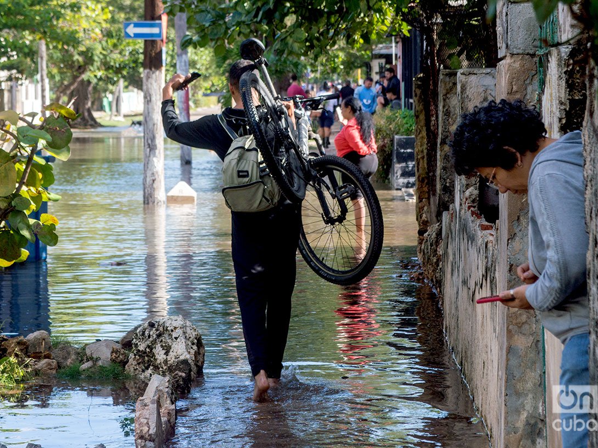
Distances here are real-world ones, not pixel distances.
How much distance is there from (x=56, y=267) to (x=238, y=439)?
943 cm

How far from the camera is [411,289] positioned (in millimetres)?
15457

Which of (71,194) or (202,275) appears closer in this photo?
(202,275)

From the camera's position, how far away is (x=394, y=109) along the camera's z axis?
42.2 meters

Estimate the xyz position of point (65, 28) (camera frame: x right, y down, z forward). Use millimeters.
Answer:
(-7331, -6156, 54531)

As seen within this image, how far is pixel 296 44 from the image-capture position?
49.4 ft

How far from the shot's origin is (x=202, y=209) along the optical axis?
26.7 meters

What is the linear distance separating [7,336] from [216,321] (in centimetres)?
177

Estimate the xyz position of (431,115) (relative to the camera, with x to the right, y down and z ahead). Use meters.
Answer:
(1.27, -1.04, 16.62)

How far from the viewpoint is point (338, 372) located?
35.2 ft

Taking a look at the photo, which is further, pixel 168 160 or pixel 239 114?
pixel 168 160

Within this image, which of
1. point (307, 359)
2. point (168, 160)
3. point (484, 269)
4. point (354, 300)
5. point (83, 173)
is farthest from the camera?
point (168, 160)

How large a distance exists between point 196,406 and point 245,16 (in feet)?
20.0

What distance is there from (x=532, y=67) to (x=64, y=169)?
34.1m

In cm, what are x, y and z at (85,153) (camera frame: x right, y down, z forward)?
(-644, -212, 5232)

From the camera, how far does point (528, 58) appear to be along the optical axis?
7780mm

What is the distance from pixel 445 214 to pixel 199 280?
139 inches

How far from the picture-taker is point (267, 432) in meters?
8.77

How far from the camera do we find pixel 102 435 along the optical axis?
8.71m

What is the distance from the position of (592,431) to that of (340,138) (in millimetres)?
14960

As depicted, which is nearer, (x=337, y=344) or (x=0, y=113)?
(x=0, y=113)

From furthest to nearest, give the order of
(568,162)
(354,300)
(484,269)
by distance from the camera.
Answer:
(354,300) → (484,269) → (568,162)

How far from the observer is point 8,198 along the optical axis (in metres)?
9.73
